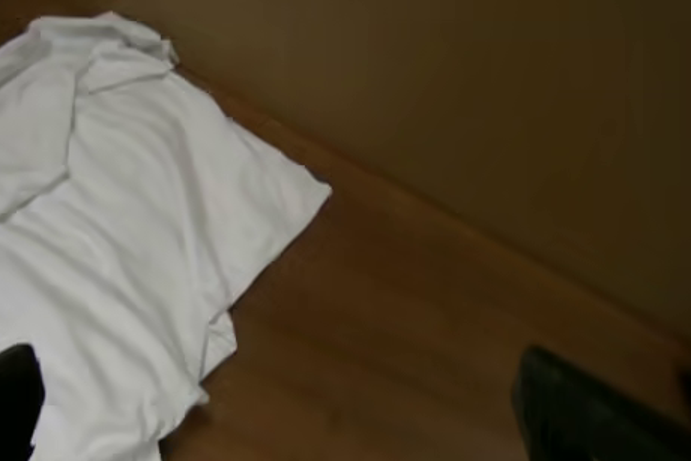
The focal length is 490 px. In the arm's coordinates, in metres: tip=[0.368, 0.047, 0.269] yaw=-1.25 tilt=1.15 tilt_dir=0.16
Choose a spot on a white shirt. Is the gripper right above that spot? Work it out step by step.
White shirt: at (84, 256)
Going straight down, the gripper lands: below the image
Offset right in the image ≈ -0.060 m
Offset up in the image ≈ 0.160 m
Image right, in the arm's axes = (cos(yaw), sin(yaw)) = (cos(-1.25), sin(-1.25)) = (0.315, -0.949)
Image up, in the arm's axes = (-sin(yaw), cos(yaw)) = (0.949, 0.315)
Move = offset right × image right + offset up × image up = -0.060 × (0.315, -0.949) + 0.160 × (0.949, 0.315) = (0.133, 0.107) m
Target = tip + move = (0.368, 0.047) + (0.133, 0.107) = (0.501, 0.154) m
Length of the move = √(0.133² + 0.107²) = 0.171 m
Lined up (within 0.02 m)? 0.171 ≥ 0.02, so no
